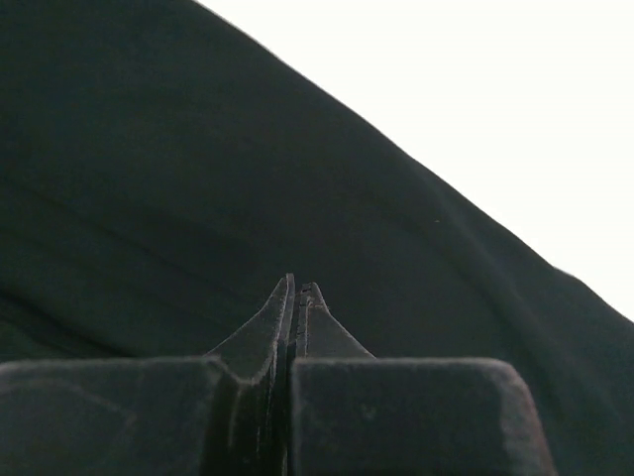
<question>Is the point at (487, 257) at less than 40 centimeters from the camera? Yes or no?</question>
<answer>yes</answer>
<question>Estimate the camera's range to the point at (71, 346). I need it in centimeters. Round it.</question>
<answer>18 centimeters</answer>
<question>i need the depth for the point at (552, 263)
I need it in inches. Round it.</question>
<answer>10 inches</answer>
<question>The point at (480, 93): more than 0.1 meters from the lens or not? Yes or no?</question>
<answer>yes</answer>
